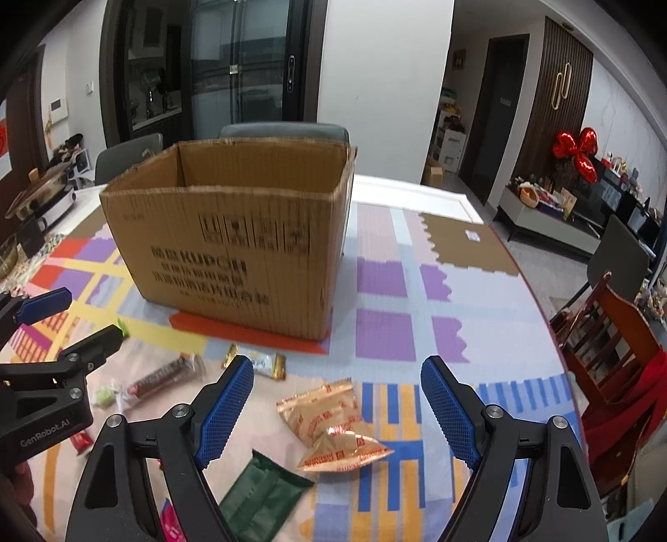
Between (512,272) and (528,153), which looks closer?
(512,272)

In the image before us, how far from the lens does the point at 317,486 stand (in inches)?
6.12

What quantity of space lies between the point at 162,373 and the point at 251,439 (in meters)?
0.102

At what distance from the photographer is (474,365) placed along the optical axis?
243 mm

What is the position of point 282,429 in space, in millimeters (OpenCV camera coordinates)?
(-46, 119, 188)

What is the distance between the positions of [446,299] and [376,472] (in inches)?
8.78

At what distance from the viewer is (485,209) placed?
2351 millimetres

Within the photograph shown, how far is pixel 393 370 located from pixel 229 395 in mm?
183

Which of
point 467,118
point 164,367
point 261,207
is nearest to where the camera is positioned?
point 261,207

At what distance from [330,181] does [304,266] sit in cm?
14.4

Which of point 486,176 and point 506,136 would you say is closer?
point 506,136

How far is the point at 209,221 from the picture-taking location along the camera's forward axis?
0.523 feet

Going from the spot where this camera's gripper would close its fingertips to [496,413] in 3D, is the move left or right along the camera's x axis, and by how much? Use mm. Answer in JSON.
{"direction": "right", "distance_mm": 53}

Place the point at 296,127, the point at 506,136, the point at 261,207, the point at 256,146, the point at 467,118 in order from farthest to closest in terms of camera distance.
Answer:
1. the point at 467,118
2. the point at 506,136
3. the point at 296,127
4. the point at 256,146
5. the point at 261,207

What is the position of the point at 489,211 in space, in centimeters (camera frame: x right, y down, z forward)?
(160.2, -80.0, 228.8)

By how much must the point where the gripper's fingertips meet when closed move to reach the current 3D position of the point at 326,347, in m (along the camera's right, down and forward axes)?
(-0.012, 0.023, 0.120)

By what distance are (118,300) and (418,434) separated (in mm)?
392

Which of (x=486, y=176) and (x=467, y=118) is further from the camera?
(x=467, y=118)

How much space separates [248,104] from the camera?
3.744 ft

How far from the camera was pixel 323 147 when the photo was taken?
248 millimetres

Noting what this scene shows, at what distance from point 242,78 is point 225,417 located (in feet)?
5.255

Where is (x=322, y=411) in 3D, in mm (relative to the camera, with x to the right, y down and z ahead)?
(-11, 91, 173)

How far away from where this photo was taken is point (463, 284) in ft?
1.091

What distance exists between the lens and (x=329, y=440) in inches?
5.92

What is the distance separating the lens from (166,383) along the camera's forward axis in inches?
7.46

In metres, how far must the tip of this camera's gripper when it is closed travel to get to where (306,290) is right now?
0.078

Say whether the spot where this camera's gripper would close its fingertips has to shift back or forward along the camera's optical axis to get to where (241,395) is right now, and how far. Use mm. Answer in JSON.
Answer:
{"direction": "back", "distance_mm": 32}
